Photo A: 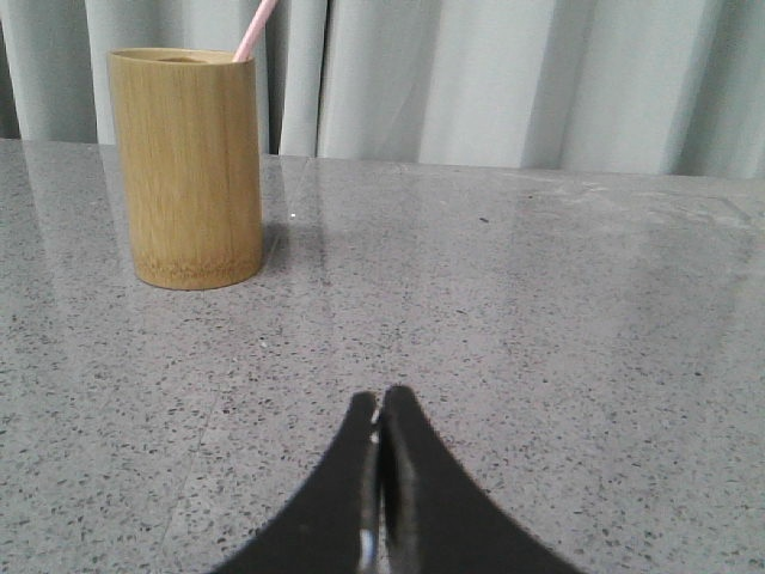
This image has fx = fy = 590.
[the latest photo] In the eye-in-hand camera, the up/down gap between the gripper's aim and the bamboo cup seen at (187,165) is 0.6 inches up.
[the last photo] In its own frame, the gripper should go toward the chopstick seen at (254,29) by 3.0 inches left and 3.2 inches up.
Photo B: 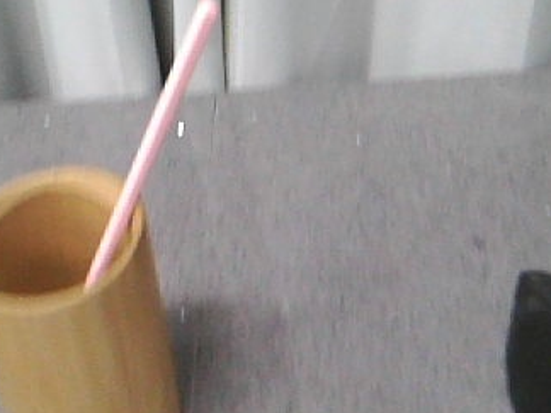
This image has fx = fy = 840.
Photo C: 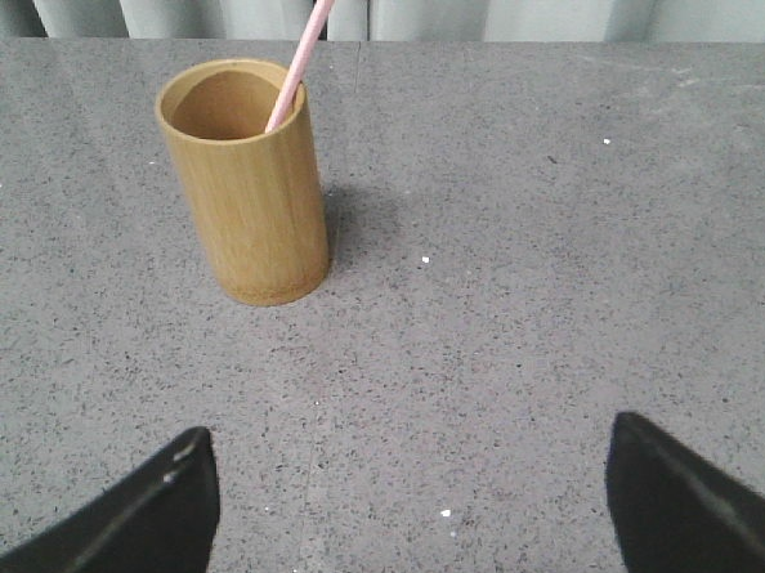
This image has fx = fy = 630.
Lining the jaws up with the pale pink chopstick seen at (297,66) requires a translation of 2.5 inches left and 2.6 inches up.
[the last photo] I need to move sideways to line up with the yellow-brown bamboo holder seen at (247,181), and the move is 3.4 inches left.
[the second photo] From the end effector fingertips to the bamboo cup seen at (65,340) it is 8.5 inches.
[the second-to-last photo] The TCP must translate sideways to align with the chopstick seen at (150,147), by 1.7 inches left.
